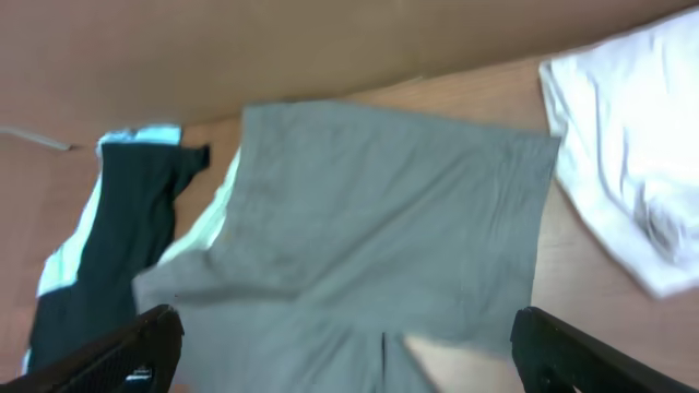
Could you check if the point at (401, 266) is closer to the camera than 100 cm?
Yes
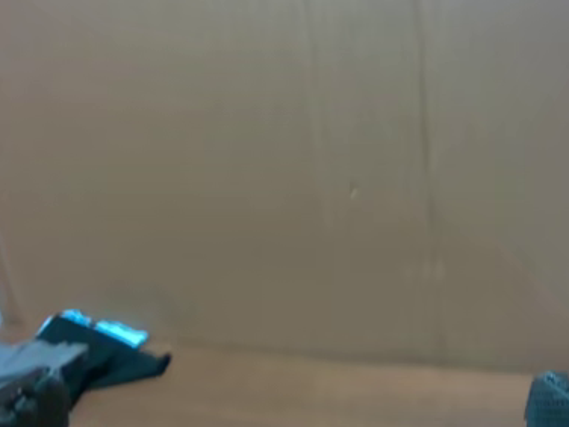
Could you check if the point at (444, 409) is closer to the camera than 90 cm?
Yes
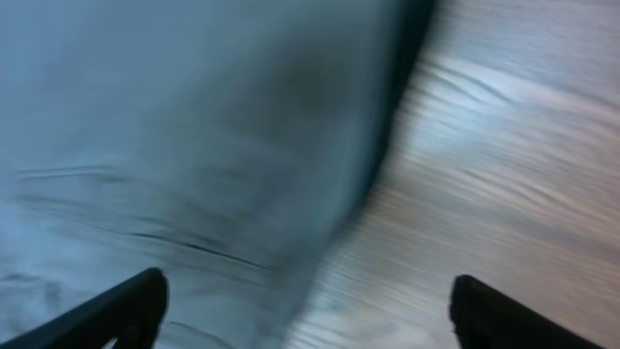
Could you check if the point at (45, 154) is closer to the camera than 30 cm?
Yes
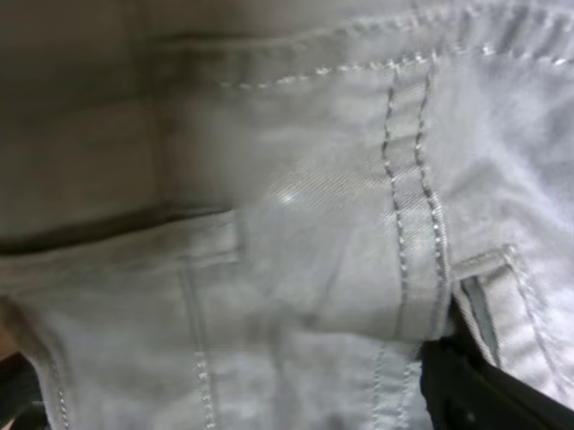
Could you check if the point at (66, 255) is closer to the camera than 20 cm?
Yes
